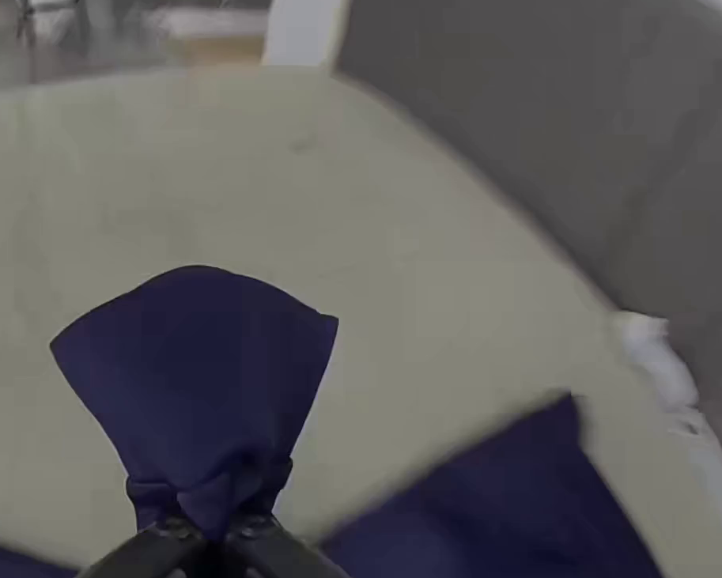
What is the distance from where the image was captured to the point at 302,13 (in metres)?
1.019

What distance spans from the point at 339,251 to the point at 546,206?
0.981ft

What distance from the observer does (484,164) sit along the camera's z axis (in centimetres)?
63.2

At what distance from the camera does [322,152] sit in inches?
24.48

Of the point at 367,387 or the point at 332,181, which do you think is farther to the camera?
the point at 332,181

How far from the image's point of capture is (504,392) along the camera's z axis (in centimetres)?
40.6

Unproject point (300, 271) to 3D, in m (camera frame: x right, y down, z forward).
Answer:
(-0.057, -0.017, 0.425)

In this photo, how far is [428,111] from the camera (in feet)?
2.227

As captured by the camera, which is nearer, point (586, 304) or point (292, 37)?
point (586, 304)

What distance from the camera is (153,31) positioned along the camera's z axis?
259.2cm

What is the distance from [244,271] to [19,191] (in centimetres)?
27.1

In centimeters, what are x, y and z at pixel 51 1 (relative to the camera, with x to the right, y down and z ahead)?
(-159.3, -171.1, 178.8)

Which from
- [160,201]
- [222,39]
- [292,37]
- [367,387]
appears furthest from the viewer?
[222,39]

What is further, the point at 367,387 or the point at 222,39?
the point at 222,39

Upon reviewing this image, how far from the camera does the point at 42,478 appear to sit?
0.686 ft

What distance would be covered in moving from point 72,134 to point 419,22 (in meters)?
0.541

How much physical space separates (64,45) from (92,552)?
2.858 meters

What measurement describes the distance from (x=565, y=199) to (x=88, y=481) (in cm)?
58.7

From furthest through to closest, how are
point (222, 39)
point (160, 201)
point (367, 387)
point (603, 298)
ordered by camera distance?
point (222, 39), point (603, 298), point (160, 201), point (367, 387)

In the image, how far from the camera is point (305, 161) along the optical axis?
586 mm

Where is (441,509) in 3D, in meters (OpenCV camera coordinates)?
(0.063, 0.147, 0.288)

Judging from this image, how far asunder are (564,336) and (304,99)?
1.862ft

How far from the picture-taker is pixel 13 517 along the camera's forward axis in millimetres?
184
